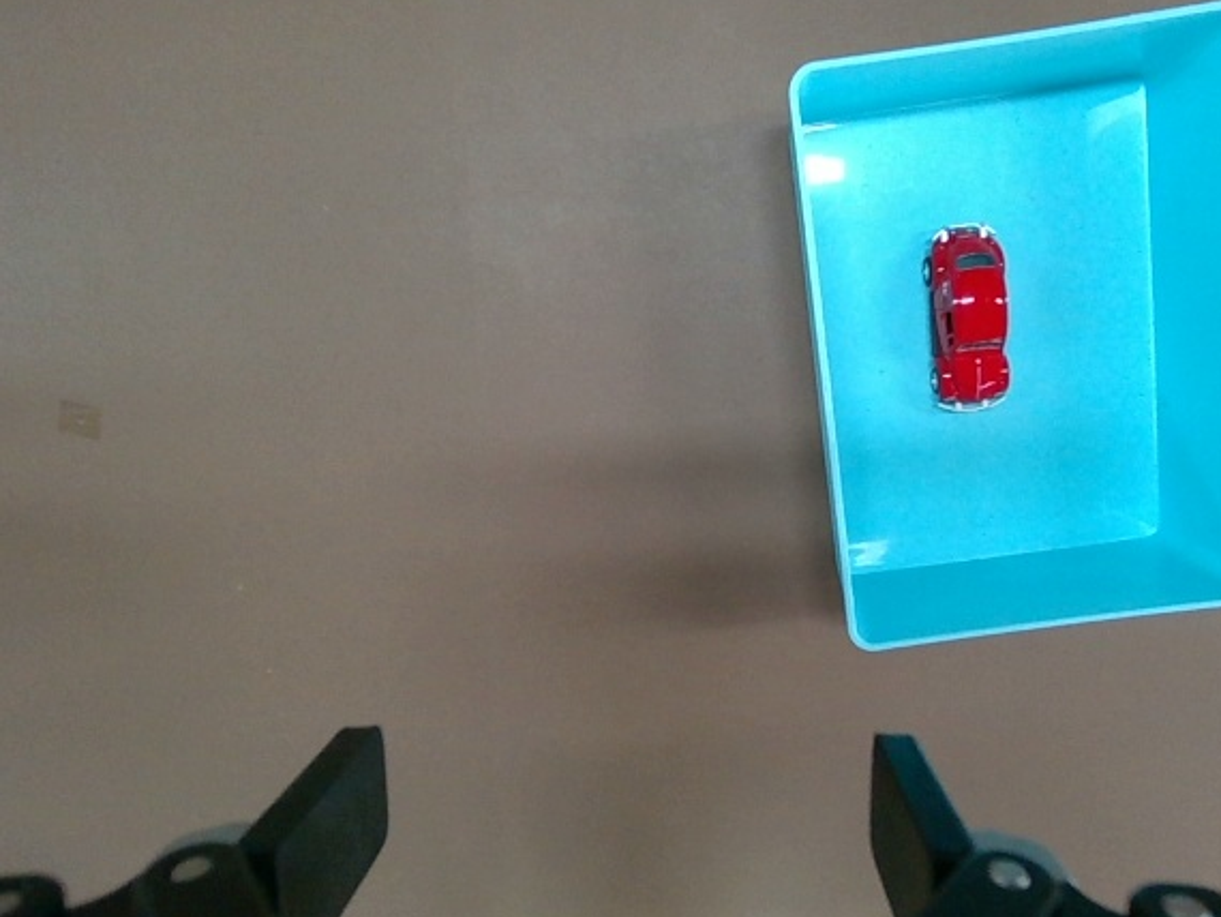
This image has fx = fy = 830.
For the toy at x=965, y=266, the width is 0.04 m.
